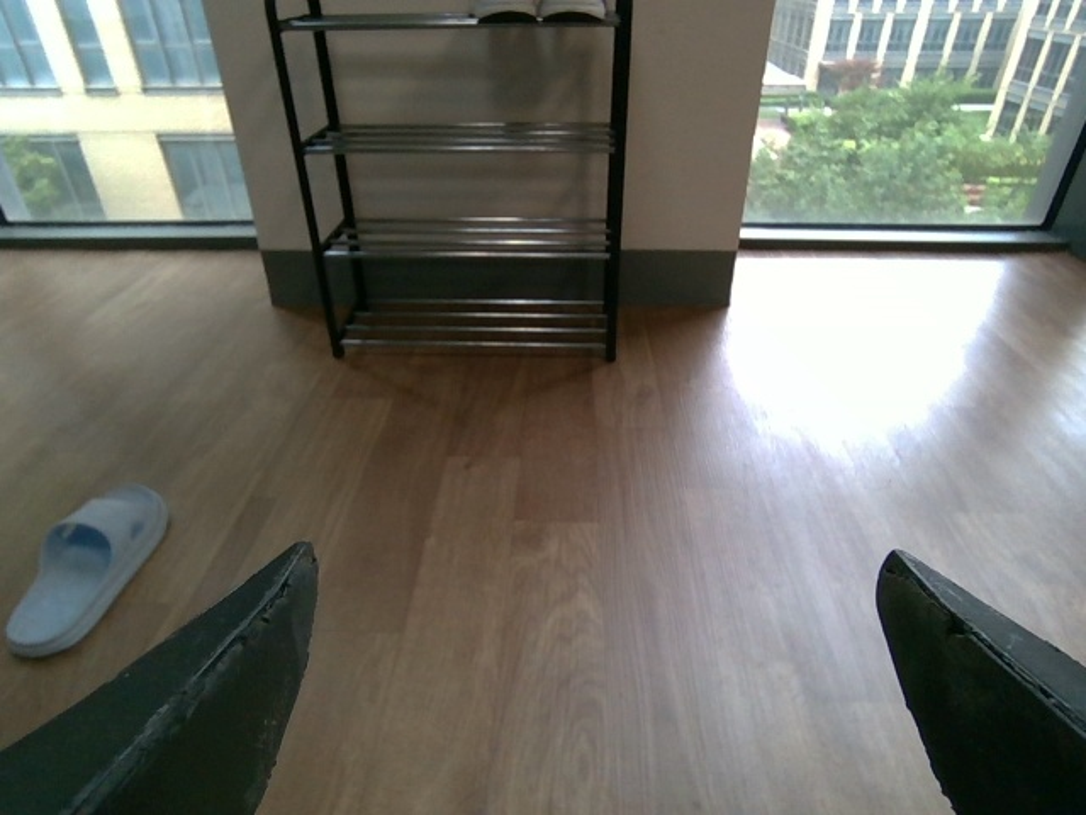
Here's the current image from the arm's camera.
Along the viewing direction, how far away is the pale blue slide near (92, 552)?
775mm
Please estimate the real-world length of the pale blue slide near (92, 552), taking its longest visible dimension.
225mm
